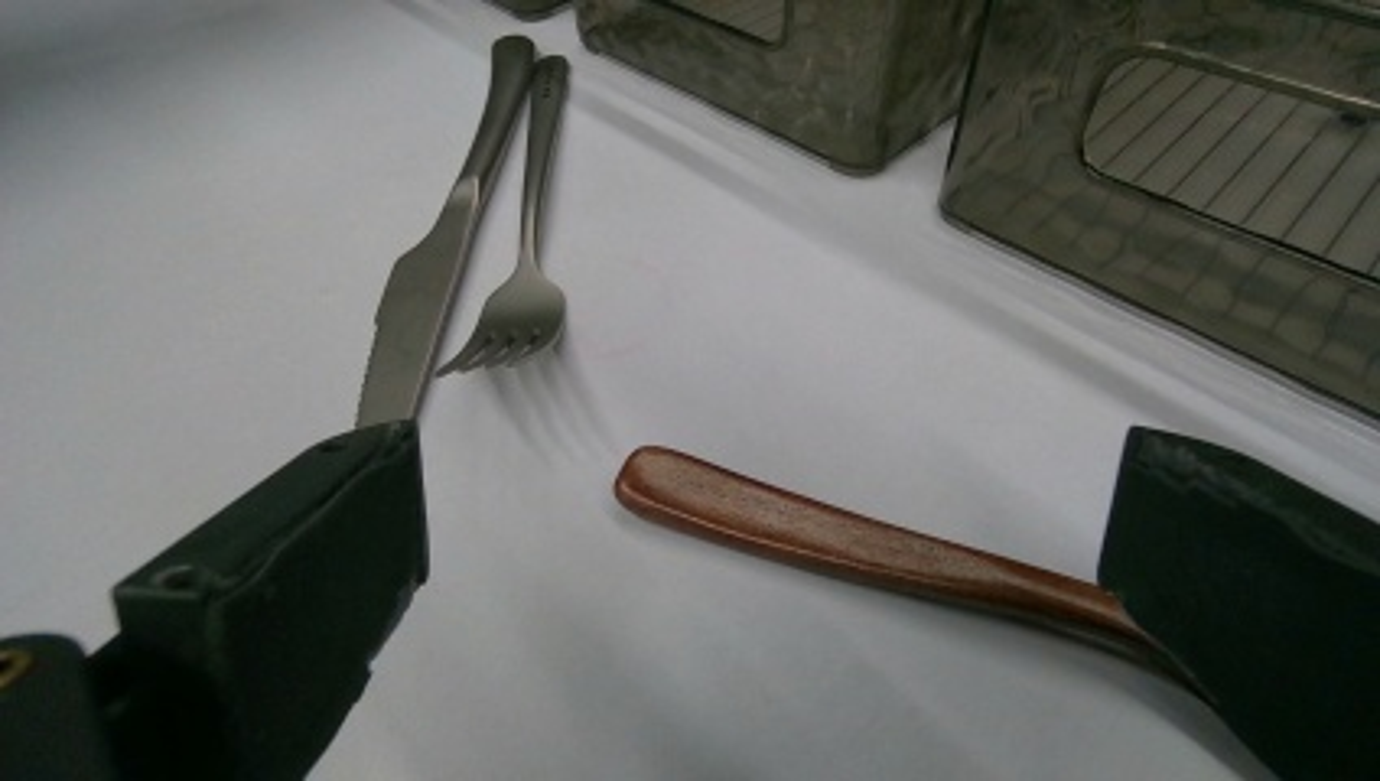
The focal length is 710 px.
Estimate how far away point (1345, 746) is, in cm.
6.1
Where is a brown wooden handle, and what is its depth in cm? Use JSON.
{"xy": [688, 496], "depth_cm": 14.9}
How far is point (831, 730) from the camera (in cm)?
12.3
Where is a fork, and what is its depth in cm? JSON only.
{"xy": [519, 327], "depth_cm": 18.7}
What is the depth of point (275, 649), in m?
0.062
